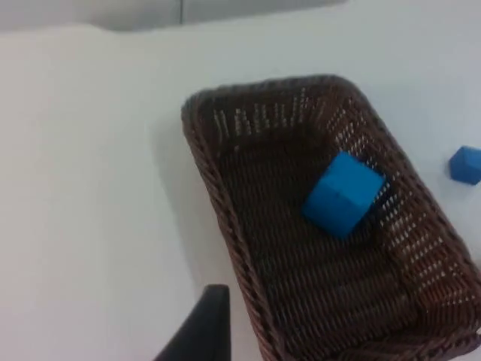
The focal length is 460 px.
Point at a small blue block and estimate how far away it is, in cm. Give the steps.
Pixel: (466, 164)
Edge pixels: (464, 146), (464, 183)
Span in pixels = 183 - 146 = 37 px
Real span ~ 4.2 cm
Distance = focal length * real span / span in pixels = 460 * 4.2 / 37 = 52.2 cm
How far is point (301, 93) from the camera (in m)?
0.480
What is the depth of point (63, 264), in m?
0.394
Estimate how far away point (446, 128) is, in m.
0.589
